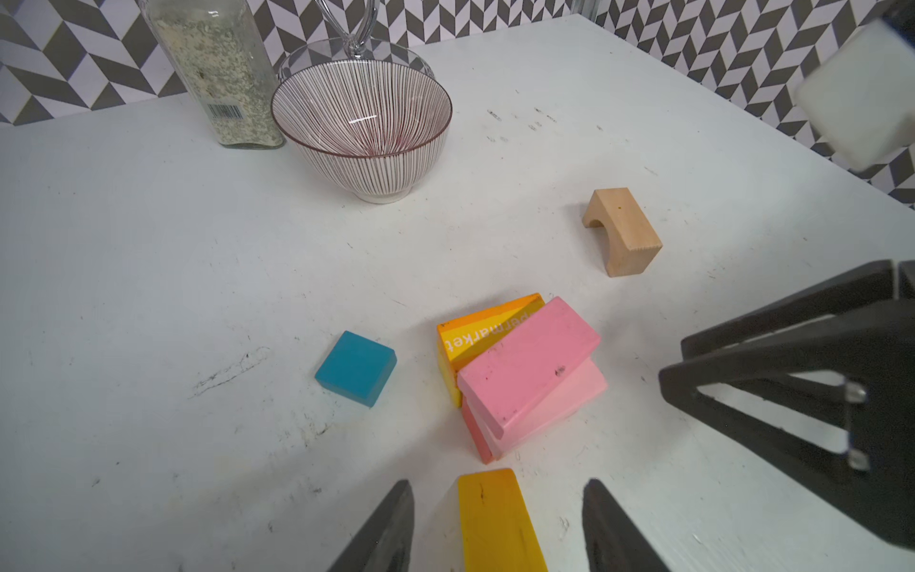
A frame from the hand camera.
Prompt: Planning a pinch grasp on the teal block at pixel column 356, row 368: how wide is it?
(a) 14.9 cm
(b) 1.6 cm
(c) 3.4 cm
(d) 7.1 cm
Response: c

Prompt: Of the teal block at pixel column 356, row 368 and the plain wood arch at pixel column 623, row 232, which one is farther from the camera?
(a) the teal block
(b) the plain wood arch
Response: b

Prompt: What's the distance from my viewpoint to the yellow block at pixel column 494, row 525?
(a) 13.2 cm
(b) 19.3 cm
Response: a

